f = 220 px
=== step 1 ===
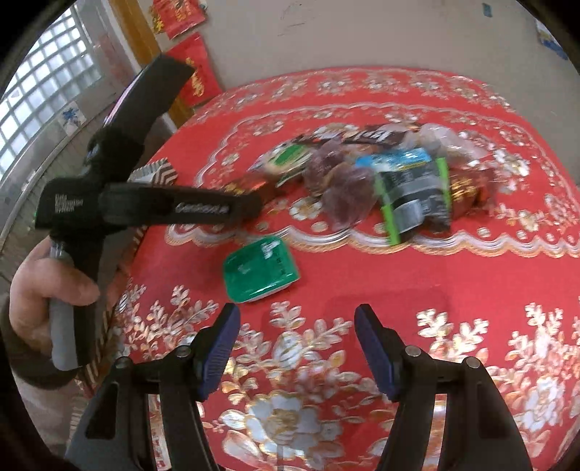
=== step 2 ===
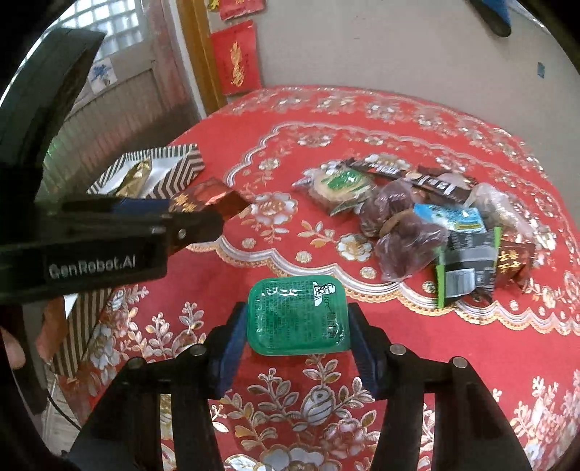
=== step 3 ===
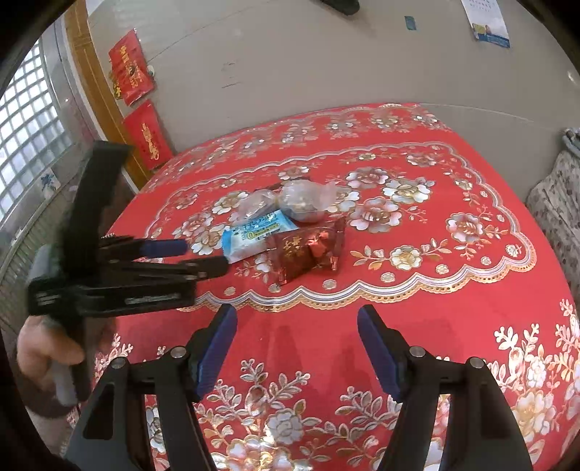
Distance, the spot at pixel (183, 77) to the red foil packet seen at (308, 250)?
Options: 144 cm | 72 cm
72 cm
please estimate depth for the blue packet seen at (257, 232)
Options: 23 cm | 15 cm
23 cm
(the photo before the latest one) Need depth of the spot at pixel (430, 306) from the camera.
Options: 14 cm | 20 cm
14 cm
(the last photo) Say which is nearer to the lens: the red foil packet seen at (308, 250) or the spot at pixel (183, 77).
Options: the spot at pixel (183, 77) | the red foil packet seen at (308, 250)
the red foil packet seen at (308, 250)
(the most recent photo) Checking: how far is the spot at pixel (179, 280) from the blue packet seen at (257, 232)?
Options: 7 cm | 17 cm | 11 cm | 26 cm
11 cm
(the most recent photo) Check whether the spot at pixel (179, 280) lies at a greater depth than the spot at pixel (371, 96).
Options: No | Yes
No
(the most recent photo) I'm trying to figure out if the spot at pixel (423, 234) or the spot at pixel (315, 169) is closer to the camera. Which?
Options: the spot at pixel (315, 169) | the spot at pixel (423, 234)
the spot at pixel (423, 234)
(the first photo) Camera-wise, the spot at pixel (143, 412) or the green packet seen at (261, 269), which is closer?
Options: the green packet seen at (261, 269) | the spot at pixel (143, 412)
the spot at pixel (143, 412)
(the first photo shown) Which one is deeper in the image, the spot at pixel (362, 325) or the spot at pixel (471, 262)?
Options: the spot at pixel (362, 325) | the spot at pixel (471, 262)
the spot at pixel (471, 262)
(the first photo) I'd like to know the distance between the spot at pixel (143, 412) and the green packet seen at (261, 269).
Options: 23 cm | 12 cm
12 cm
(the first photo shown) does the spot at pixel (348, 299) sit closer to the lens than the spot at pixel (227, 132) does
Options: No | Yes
Yes
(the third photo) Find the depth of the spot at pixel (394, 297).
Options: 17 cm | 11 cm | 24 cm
17 cm
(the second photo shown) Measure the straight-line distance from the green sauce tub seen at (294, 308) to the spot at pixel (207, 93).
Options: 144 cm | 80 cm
80 cm
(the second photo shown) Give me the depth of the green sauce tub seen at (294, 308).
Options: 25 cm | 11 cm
11 cm
